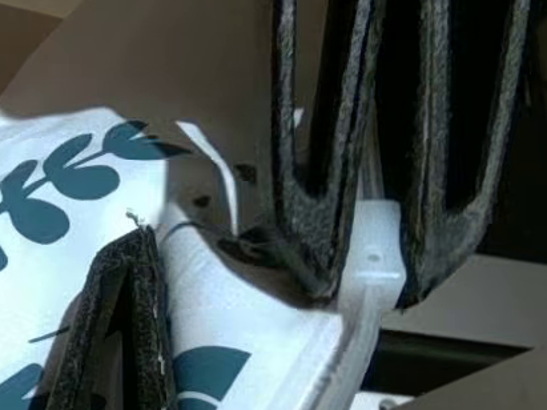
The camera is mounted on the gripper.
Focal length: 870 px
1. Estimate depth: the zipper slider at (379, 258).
Estimated at 0.100 meters.
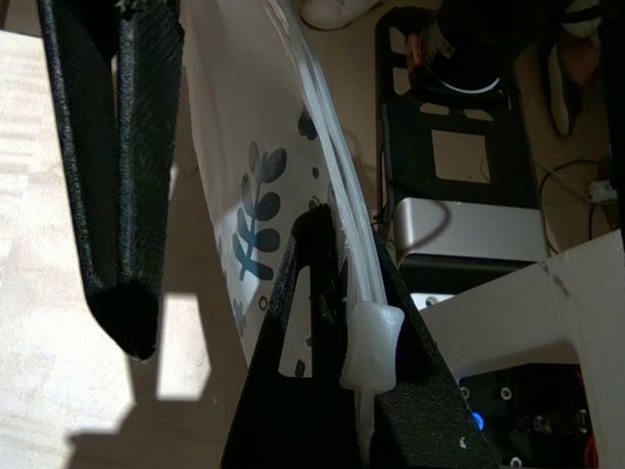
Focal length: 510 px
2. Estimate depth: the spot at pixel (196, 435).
Estimated at 0.244 meters.
